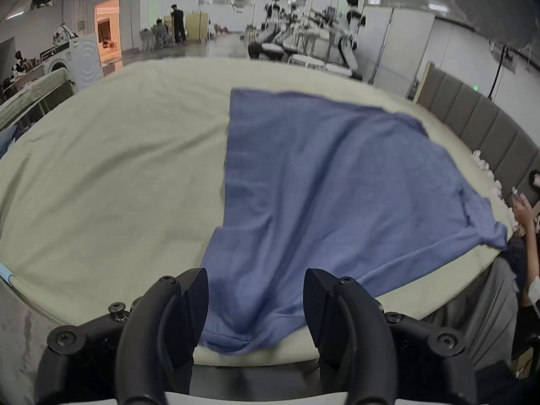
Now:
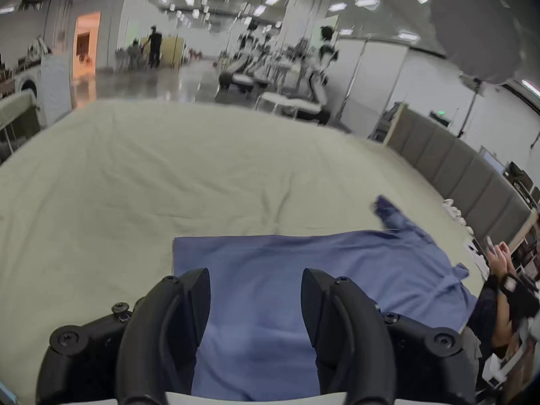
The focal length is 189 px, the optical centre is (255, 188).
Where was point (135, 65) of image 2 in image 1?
[162, 43]
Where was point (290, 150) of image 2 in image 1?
[321, 85]
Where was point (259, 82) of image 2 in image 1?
[289, 51]
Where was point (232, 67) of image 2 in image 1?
[260, 37]
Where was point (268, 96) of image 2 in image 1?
[299, 57]
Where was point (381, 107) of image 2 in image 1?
[412, 74]
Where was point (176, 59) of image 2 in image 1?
[202, 34]
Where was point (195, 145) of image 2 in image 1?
[237, 76]
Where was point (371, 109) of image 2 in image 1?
[402, 76]
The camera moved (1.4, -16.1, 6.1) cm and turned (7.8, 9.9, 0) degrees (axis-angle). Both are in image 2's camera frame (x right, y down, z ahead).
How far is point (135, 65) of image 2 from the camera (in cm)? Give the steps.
In image 1: (162, 43)
Lens distortion: too large to triangulate
Depth by eye: about 441.0 cm
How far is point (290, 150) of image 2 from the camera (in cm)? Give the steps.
In image 1: (321, 85)
Lens distortion: too large to triangulate
Depth by eye: about 61.1 cm
